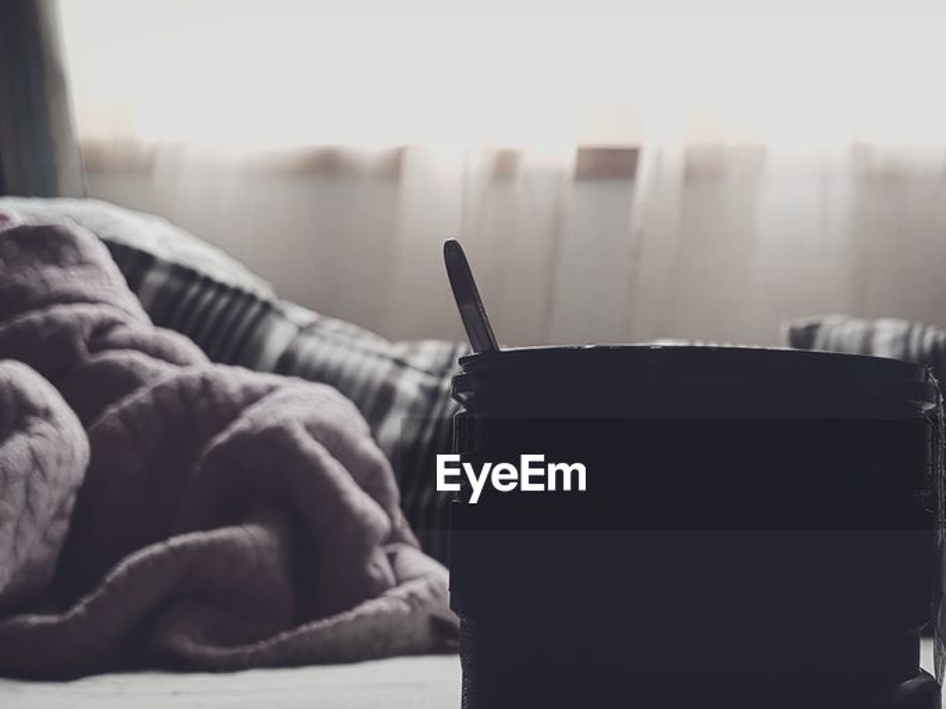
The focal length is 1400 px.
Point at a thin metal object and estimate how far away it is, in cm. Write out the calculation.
Location: (469, 299)
Opposite edges: (447, 239), (487, 351)
Apparent size = √((487 - 447)² + (351 - 239)²) = 119 px
True size ≈ 2.5 cm
Distance from the camera = focal length × true size / apparent size = 1400 × 2.5 / 119 = 29.4 cm
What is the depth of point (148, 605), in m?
0.685
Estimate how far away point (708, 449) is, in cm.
27.8
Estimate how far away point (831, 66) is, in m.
1.242
